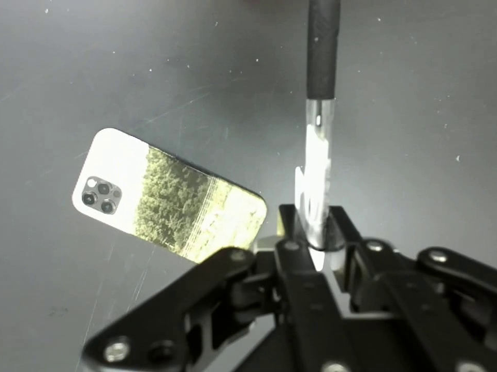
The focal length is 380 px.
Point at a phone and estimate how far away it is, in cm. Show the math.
Location: (145, 192)
Opposite edges: (151, 242), (186, 161)
Size in the image = √((186 − 151)² + (242 − 161)²) = 88 px
True size ≈ 7.5 cm
Depth = focal length × true size / size in the image = 380 × 7.5 / 88 = 32.4 cm
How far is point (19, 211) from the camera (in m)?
0.32
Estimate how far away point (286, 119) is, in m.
0.30
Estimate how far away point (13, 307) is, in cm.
34.6
